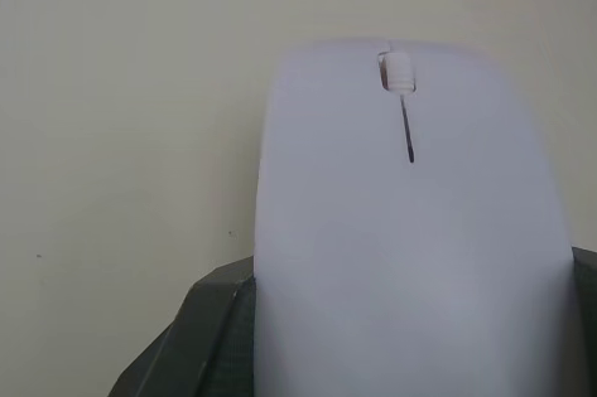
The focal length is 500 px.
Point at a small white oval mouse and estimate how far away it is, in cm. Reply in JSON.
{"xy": [422, 379], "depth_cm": 7.5}
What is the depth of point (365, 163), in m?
0.096
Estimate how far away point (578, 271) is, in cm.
8.6
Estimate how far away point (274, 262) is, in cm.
8.5
